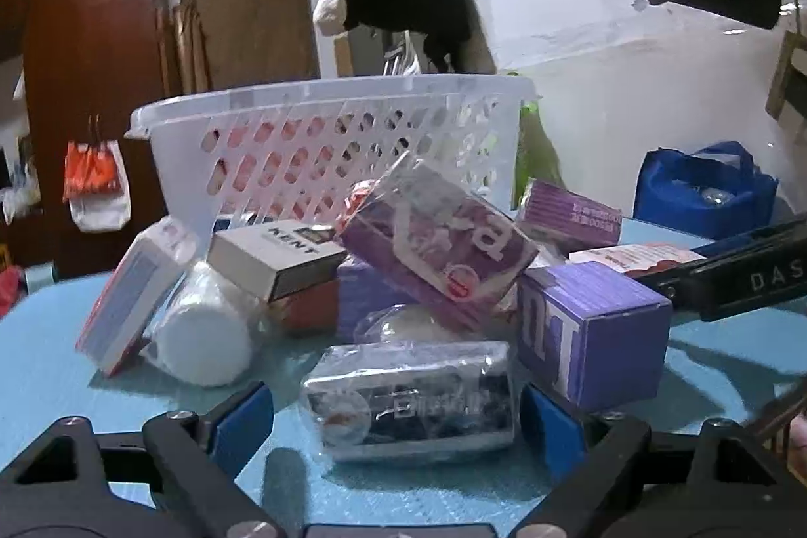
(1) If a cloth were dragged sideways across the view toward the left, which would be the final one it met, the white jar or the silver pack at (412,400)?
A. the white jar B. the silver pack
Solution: A
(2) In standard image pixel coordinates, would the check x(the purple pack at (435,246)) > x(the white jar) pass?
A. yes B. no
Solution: A
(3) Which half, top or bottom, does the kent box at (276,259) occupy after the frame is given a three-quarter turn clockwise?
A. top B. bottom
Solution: B
